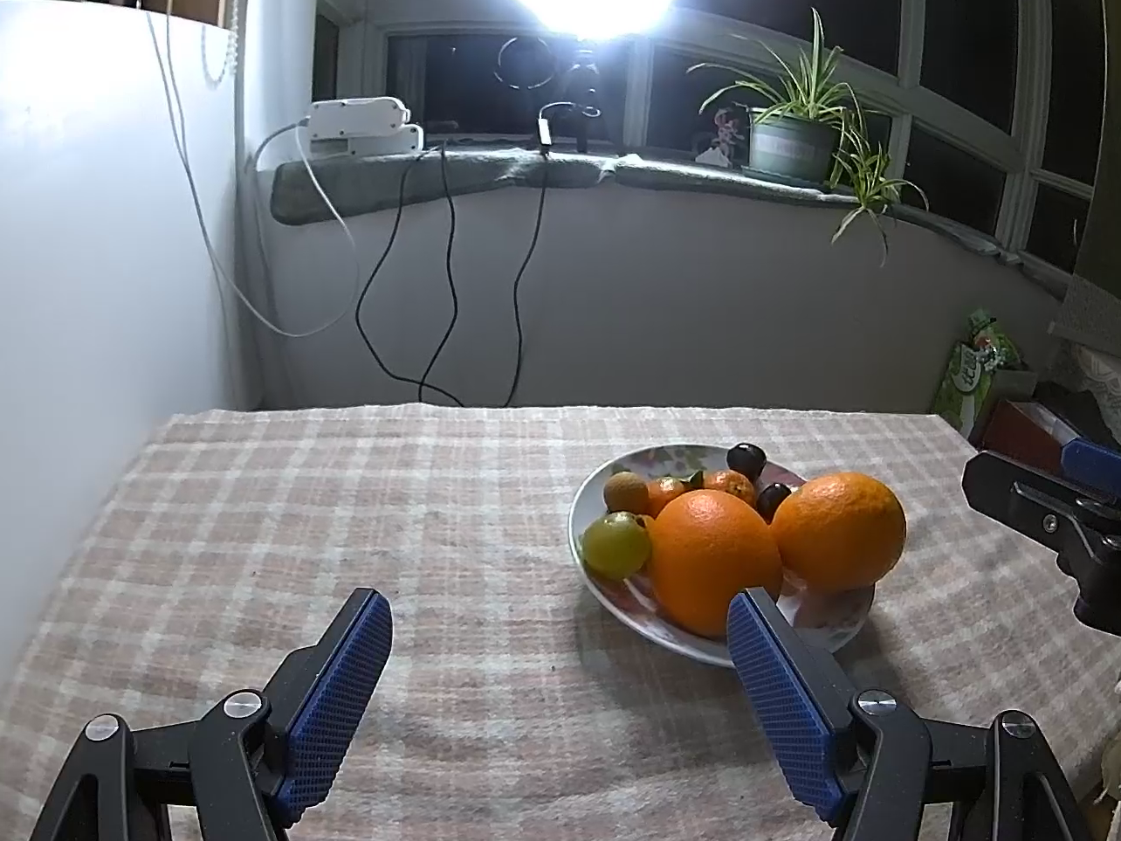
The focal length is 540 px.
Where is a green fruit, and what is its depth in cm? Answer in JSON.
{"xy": [615, 548], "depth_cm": 25.4}
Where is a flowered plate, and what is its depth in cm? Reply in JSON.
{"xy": [829, 622], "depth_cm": 24.6}
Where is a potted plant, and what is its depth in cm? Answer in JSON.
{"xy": [795, 134], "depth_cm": 62.9}
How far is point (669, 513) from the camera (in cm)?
26.6
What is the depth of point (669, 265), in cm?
68.0
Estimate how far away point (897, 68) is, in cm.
113.1
